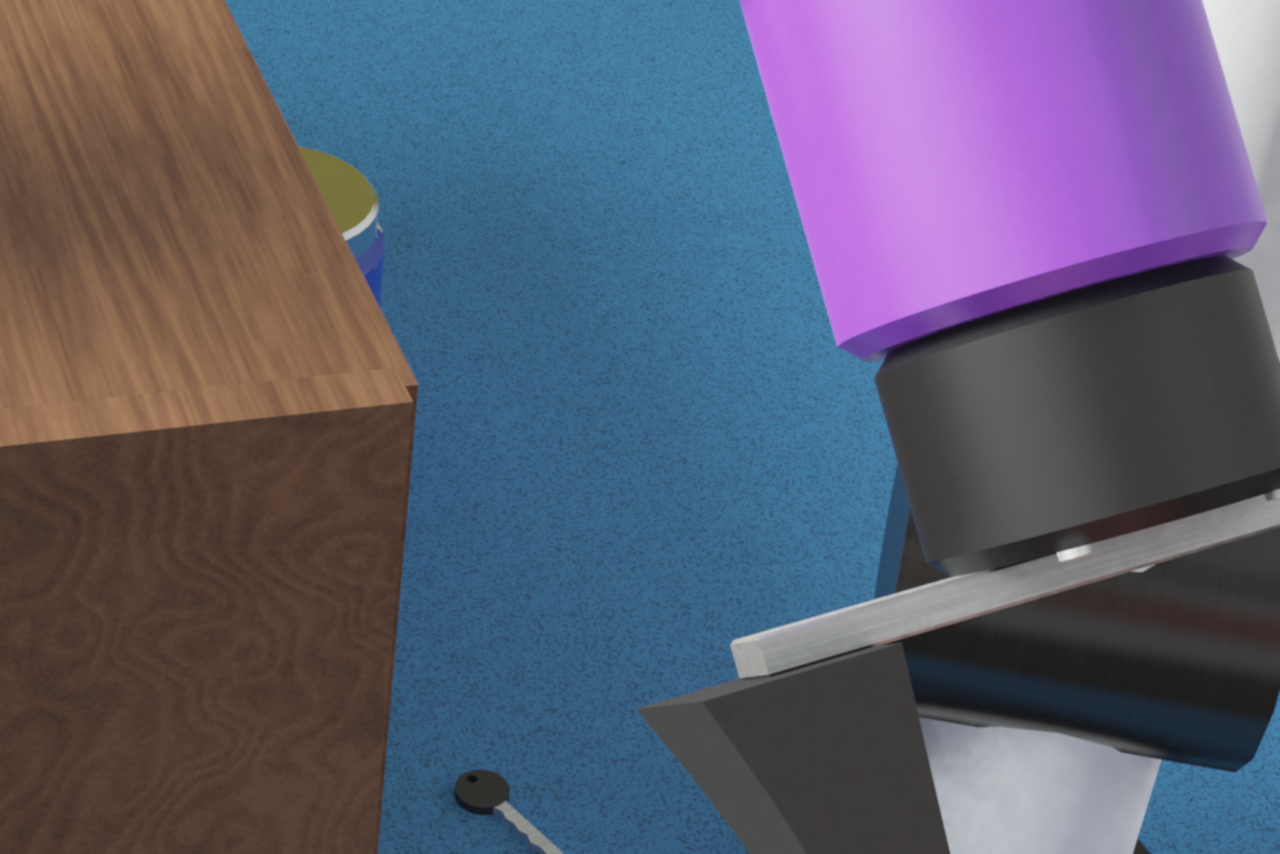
Guess how far the key near (495,800) is from the lens. In centimetres, please. Answer in a sentence. The distance from the camera to the key near (495,800) comes out to 94.3 centimetres.
Please tell me whether the surface at (226,606) or the surface at (1086,766) is farther from the camera. Answer in a sentence. Comparing how far the surface at (226,606) and the surface at (1086,766) are from the camera, the farther is the surface at (1086,766).
How much more remote from the camera is the surface at (1179,768) than the surface at (1012,167) in centimetres? Answer in a sentence. Compared with the surface at (1012,167), the surface at (1179,768) is farther from the lens by 63.5 centimetres.
